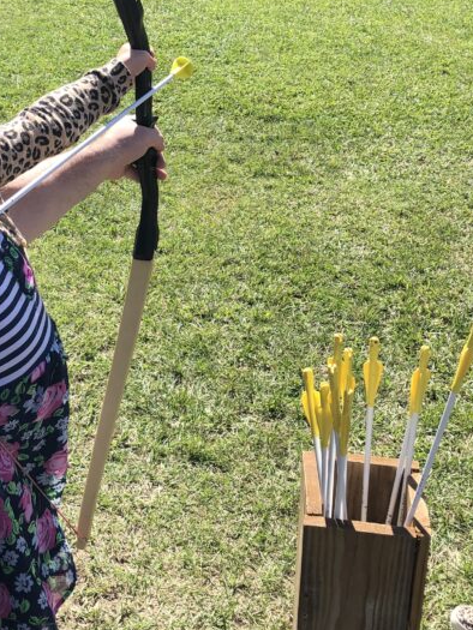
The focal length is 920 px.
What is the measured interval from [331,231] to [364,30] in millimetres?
2909

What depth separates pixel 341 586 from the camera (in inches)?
57.1

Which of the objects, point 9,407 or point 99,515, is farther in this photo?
point 99,515

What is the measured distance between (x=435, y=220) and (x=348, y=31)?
2.72 meters

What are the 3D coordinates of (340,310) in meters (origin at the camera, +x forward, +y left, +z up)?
(3.17, -0.35, 0.02)

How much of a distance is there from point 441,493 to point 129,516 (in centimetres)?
80

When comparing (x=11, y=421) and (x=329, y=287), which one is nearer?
(x=11, y=421)

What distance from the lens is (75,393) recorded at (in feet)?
8.94

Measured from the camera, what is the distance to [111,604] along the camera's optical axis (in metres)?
2.12

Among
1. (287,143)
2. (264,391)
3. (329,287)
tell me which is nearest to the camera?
(264,391)

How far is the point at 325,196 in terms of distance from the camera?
153 inches

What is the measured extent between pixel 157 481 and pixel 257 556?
1.13ft

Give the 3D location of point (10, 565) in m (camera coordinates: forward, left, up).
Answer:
(1.49, 0.36, -0.39)

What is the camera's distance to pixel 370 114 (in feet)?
15.4

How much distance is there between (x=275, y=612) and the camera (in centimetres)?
212

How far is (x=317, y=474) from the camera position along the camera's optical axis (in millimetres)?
1514

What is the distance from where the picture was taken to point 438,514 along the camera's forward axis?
7.83ft

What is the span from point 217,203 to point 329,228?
19.3 inches

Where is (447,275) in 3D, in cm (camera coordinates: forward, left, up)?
(337, -76, 15)

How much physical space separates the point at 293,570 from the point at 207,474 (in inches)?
14.5

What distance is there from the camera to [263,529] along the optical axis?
2320mm

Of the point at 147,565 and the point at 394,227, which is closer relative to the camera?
the point at 147,565

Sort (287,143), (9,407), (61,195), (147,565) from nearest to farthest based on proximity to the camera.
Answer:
(9,407) < (61,195) < (147,565) < (287,143)
